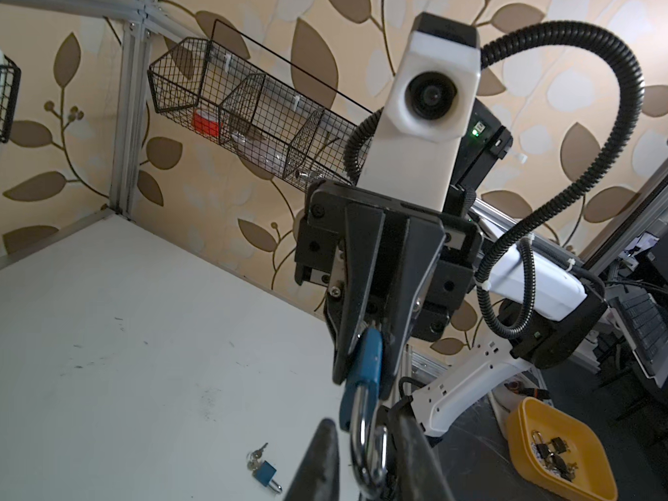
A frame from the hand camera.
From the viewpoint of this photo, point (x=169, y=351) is 0.624 m away.
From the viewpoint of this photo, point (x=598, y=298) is 0.370 m away.
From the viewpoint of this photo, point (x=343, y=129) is 0.653 m away.
